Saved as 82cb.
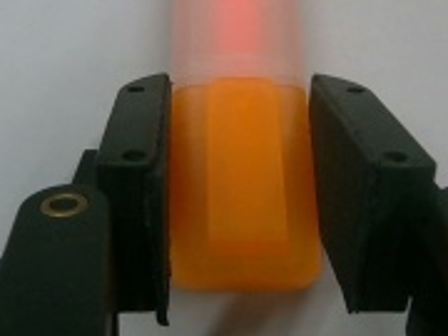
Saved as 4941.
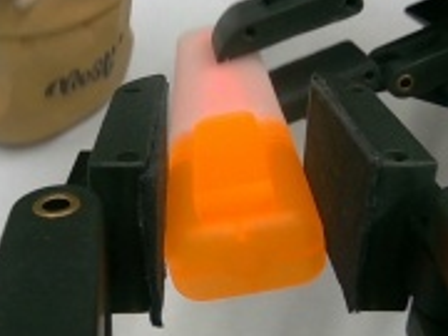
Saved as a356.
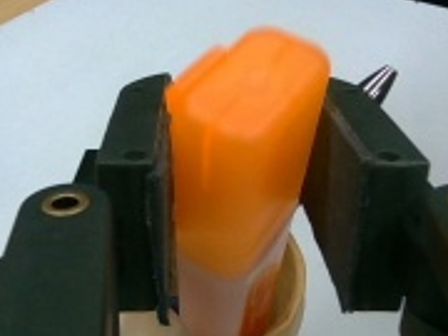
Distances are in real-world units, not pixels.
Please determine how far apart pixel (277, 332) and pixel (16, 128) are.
8.9 inches

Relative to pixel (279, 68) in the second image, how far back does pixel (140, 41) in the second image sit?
4.1 inches

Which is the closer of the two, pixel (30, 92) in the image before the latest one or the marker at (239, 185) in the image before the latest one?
The marker at (239, 185) in the image before the latest one

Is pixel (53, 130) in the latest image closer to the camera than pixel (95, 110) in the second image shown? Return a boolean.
False

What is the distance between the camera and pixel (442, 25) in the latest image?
16.8 inches

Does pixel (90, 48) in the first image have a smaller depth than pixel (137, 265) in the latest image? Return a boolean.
False

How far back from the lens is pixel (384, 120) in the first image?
3.3 inches

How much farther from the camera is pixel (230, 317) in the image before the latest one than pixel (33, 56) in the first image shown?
3.1 inches

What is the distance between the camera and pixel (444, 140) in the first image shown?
4.5 inches

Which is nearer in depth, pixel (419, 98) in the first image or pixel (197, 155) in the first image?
Pixel (197, 155) in the first image

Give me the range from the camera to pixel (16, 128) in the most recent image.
11.8 inches

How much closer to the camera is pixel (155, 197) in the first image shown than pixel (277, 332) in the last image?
2.0 inches

